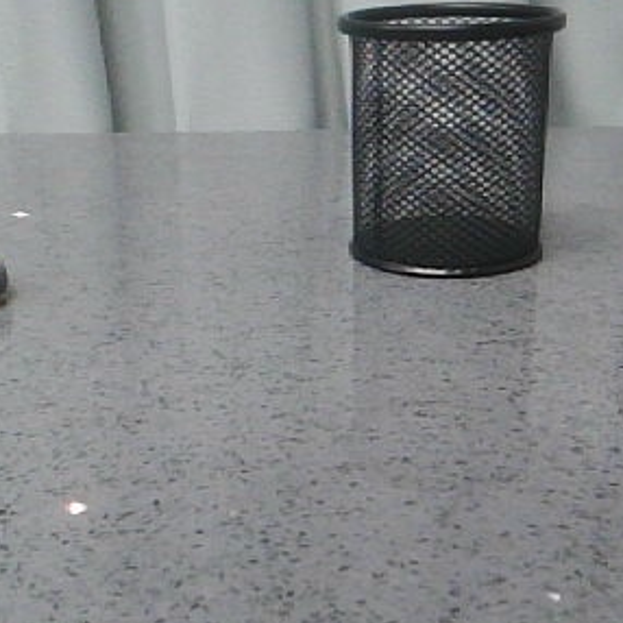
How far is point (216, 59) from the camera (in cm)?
68.6
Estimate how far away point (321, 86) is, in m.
0.747
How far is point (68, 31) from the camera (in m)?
0.679
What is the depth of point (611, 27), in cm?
72.1
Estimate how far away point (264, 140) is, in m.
0.708
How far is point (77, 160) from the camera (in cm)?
70.8
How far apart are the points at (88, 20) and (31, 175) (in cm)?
10.6
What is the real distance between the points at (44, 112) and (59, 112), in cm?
1.0
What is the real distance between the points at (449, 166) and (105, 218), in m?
0.376
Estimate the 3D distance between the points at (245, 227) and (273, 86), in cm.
9.5
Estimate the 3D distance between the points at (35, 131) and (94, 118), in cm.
4.0
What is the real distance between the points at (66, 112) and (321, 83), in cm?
17.5
